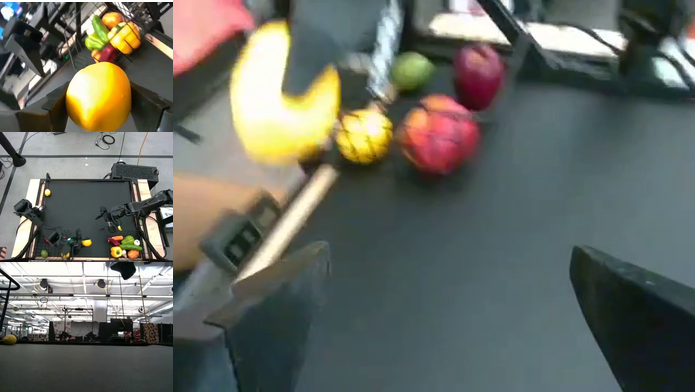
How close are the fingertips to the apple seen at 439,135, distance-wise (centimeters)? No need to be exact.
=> 29
